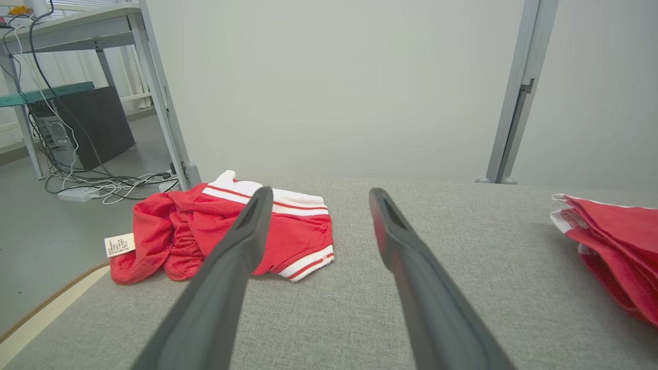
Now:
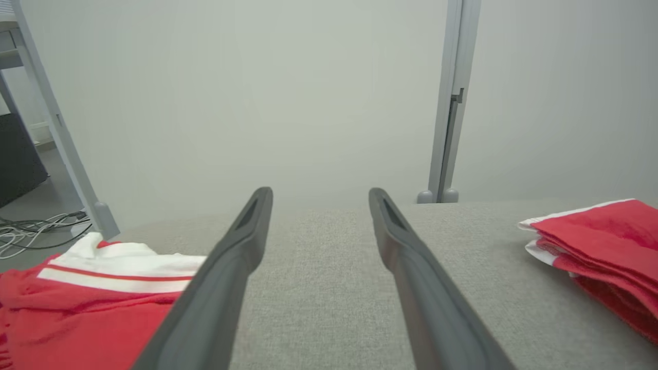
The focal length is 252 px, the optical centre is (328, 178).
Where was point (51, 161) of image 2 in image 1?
[140, 129]
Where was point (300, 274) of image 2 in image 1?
hidden
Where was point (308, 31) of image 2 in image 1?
[386, 20]
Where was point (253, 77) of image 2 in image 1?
[331, 61]
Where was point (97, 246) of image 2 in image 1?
[231, 181]
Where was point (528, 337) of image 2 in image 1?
[572, 277]
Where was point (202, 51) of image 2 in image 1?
[290, 36]
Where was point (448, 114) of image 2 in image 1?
[515, 103]
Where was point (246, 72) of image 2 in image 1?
[326, 57]
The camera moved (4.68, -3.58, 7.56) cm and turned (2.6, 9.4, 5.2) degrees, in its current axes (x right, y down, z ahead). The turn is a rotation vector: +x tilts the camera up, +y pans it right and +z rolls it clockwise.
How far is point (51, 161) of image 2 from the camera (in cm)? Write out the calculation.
Same point in image 1: (140, 129)
Lens distortion: too large to triangulate
Estimated depth ~ 186.4 cm
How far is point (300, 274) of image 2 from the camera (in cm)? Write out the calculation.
Same point in image 1: hidden, so can't triangulate
Estimated depth ~ 25.9 cm
